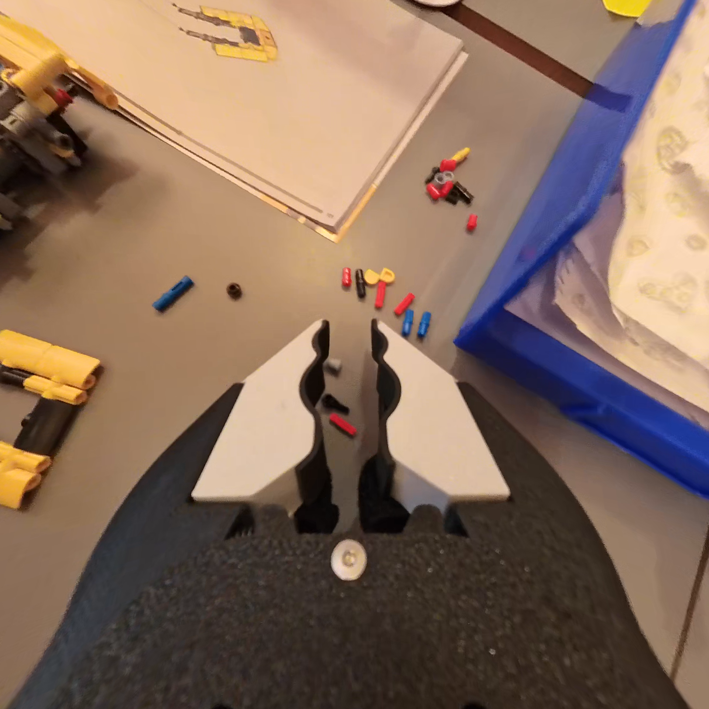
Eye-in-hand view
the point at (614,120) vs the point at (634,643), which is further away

the point at (614,120)

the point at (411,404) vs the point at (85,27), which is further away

the point at (85,27)

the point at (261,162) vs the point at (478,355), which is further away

the point at (261,162)

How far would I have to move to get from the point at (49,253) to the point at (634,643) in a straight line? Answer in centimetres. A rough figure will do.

25 cm

